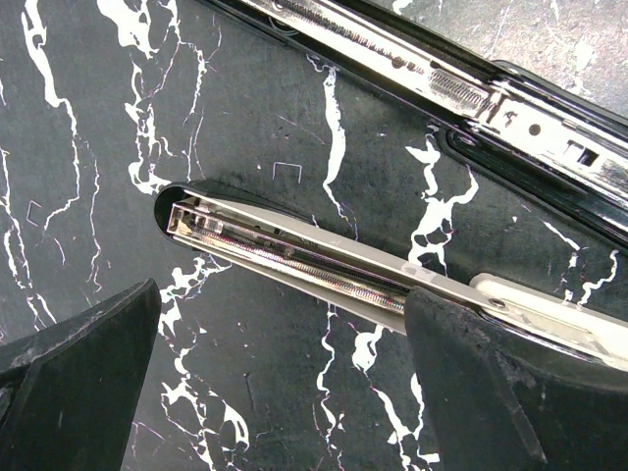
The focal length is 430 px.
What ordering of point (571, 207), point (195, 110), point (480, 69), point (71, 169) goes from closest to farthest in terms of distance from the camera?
point (480, 69), point (571, 207), point (195, 110), point (71, 169)

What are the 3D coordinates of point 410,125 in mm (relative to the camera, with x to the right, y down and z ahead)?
(39, -44, 174)

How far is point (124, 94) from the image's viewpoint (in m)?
0.196

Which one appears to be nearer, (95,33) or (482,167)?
(482,167)

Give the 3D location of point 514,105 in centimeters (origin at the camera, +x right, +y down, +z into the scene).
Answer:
(6.5, -4.2, 14.1)

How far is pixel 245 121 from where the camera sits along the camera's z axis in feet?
0.615

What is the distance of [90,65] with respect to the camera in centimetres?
19.6

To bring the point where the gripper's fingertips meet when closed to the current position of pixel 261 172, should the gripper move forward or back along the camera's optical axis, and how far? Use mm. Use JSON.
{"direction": "forward", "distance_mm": 43}

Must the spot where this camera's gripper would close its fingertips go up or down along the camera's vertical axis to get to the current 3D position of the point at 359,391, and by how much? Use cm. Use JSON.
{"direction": "down", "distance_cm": 5.8}

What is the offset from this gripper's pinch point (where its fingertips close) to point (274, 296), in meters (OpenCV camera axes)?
(-0.007, 0.011, 0.058)

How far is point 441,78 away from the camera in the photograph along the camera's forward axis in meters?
0.146

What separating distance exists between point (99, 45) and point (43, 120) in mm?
52

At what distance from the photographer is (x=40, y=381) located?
2.96 inches

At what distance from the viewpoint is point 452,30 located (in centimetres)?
16.2

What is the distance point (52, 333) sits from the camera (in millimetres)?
94

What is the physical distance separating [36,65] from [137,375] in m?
0.171

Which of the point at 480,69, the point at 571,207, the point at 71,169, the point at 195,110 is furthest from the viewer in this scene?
the point at 71,169

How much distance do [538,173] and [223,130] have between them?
12.9cm

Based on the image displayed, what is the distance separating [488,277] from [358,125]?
3.29 inches

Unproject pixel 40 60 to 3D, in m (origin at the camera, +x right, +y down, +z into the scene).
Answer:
(-0.136, -0.087, 0.201)

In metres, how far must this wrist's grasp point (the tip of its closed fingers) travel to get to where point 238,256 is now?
0.035

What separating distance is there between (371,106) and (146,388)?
0.648ft

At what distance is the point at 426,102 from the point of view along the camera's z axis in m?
0.150

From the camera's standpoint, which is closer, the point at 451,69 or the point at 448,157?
the point at 451,69

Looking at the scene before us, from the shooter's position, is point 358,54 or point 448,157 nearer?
point 358,54

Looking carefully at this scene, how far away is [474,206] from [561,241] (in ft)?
0.118

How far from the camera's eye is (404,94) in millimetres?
152
